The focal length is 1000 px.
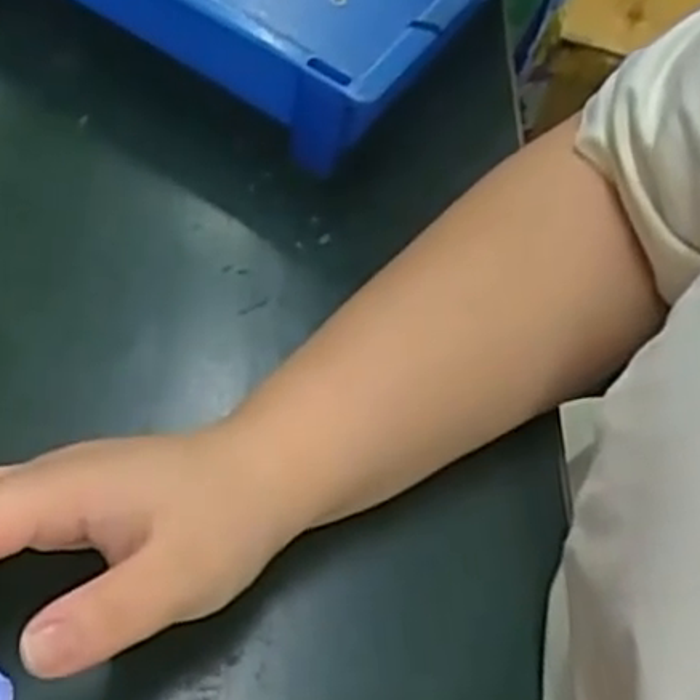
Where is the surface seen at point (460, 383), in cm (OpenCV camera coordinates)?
(4.0, 1.1, 37.9)

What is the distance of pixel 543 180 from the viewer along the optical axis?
419 mm

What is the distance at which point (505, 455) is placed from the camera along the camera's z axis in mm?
419

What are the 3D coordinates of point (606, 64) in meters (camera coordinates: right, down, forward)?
(0.247, -0.278, 0.982)

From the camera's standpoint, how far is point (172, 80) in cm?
50.3

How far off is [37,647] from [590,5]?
0.867 metres

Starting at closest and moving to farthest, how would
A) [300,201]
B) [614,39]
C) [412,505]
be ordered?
1. [412,505]
2. [300,201]
3. [614,39]

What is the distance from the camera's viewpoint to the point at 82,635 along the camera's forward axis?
28.9 cm

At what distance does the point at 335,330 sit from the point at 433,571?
9.8cm

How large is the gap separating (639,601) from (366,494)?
0.115m

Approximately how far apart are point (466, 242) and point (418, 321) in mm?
45

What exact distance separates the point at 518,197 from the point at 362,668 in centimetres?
19.2

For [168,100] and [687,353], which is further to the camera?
[168,100]

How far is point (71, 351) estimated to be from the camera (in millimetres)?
426

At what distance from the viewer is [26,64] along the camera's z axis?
500 millimetres

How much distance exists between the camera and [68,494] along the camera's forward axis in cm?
31.1

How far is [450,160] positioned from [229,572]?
0.960 feet

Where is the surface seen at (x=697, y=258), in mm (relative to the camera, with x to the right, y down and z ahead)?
(127, -35, 388)

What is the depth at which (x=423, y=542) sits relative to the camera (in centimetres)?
40.2

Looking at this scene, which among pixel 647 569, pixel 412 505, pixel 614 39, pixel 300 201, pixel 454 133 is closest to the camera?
pixel 647 569

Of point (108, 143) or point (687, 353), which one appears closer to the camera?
point (687, 353)

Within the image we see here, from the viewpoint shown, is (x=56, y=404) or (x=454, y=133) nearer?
(x=56, y=404)

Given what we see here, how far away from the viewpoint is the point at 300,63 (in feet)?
1.440
